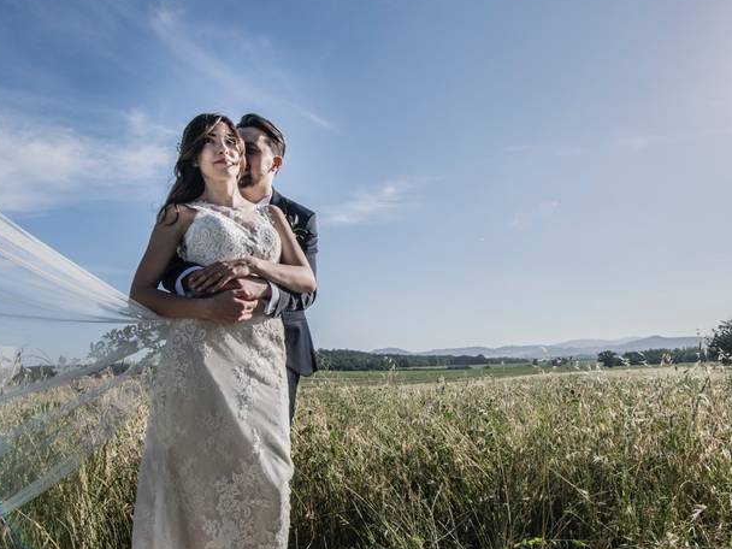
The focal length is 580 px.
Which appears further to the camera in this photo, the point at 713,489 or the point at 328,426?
the point at 328,426

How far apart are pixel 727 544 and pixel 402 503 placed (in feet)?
5.22

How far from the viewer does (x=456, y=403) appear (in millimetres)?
5212

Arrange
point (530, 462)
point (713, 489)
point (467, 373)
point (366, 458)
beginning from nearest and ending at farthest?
point (713, 489) < point (530, 462) < point (366, 458) < point (467, 373)

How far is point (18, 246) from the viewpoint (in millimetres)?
2841

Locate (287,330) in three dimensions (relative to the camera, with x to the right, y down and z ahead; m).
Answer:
(-0.48, 0.34, 3.48)

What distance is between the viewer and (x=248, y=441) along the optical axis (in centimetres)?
276

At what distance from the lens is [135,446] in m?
4.25

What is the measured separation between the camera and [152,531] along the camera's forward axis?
2.56 m

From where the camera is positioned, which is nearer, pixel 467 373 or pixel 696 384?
pixel 696 384

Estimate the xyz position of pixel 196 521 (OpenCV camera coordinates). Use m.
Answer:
(-0.80, 1.16, 2.68)

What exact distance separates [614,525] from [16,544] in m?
3.27

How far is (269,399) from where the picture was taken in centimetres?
290

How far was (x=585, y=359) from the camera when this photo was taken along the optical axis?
16.3 feet

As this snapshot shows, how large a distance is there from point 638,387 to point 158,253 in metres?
3.25

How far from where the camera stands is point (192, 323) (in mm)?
2876

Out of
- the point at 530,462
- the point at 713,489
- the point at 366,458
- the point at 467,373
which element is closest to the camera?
the point at 713,489

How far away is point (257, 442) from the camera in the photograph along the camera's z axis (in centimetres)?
279

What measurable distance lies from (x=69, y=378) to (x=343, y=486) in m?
1.80

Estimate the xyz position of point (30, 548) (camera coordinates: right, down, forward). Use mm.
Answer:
(-1938, 1584, 3293)

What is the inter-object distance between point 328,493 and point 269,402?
124cm

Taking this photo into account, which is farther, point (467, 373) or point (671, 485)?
point (467, 373)

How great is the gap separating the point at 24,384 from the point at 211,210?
121cm
